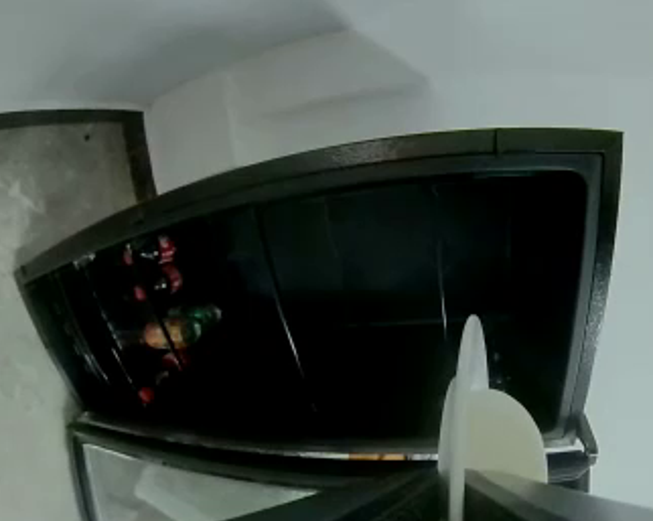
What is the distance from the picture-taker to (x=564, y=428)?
0.24 m

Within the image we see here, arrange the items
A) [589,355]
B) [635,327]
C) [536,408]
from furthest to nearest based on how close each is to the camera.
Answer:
[635,327], [536,408], [589,355]

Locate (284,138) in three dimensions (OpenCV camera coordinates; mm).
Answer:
(-104, -278, 743)

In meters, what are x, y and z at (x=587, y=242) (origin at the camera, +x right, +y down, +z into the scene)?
(0.213, -0.026, 0.197)

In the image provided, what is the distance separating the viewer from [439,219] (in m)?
0.53

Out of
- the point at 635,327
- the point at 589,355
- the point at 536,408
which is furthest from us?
the point at 635,327

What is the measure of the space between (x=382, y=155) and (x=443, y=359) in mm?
362

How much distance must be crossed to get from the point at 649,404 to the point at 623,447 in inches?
8.21

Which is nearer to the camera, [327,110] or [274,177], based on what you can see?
[274,177]

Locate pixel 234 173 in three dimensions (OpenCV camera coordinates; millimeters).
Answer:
(-87, -81, 305)

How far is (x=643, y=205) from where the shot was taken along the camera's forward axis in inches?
17.91

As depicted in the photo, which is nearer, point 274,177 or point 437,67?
point 274,177

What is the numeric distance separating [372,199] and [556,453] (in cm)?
49.9

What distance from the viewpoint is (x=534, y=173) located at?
0.697ft

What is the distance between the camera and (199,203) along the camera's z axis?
327mm

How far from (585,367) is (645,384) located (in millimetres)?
750

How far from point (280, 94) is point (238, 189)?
51.8cm

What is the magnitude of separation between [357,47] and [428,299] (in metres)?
0.56

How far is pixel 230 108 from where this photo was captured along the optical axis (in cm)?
77.1

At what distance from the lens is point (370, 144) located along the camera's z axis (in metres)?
0.25

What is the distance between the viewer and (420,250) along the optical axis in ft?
1.84

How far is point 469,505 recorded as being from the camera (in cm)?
7.2

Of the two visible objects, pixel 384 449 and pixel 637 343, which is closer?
pixel 384 449
